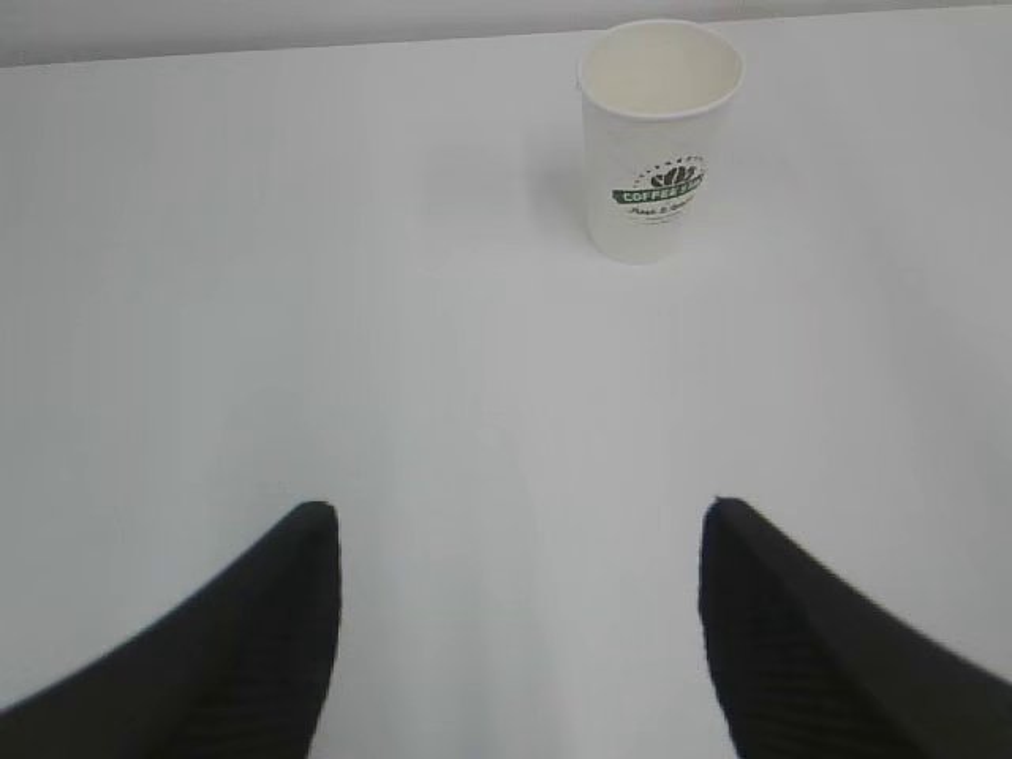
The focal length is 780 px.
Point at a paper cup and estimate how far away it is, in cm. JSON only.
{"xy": [658, 139], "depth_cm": 38.8}
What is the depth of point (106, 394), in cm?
42.6
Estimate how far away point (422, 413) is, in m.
0.41
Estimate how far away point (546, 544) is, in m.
0.37
